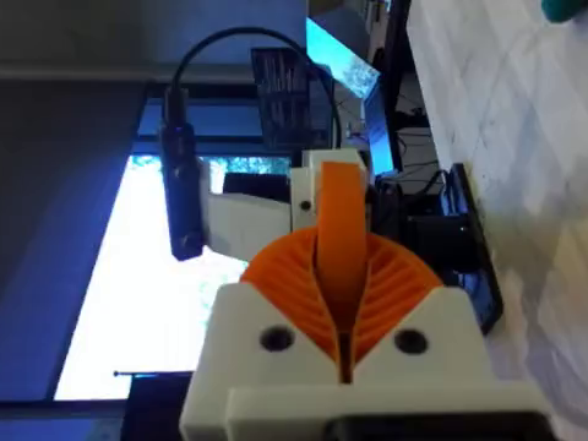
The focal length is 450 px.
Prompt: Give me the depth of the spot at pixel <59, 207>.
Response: Around 2.939 m.

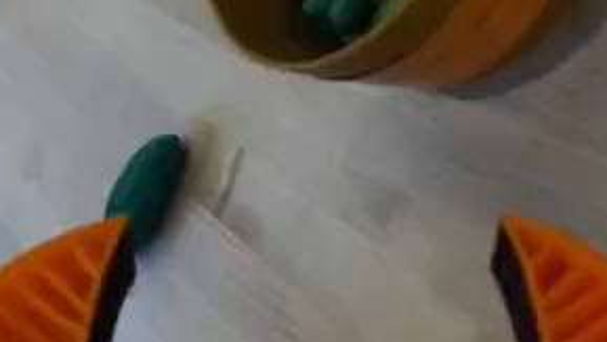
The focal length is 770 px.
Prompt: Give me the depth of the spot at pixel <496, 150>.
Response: Around 0.342 m.

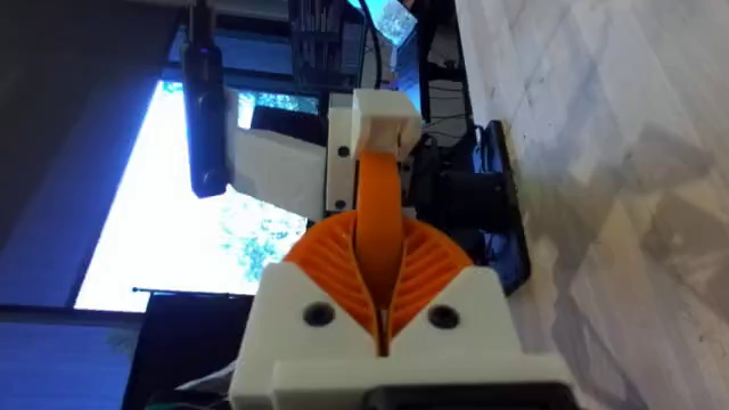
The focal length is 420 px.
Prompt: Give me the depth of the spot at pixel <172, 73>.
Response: Around 3.030 m.

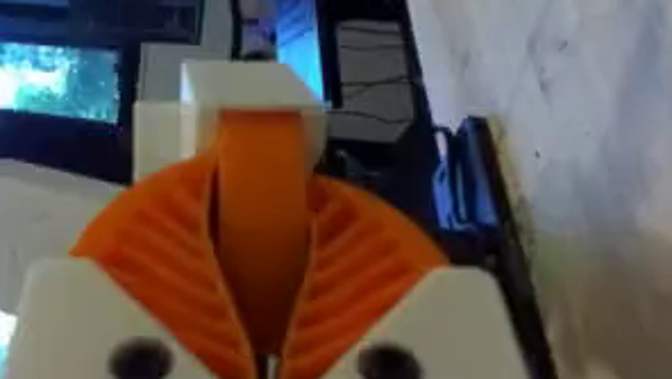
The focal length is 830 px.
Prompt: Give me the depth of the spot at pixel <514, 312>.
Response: Around 0.433 m.

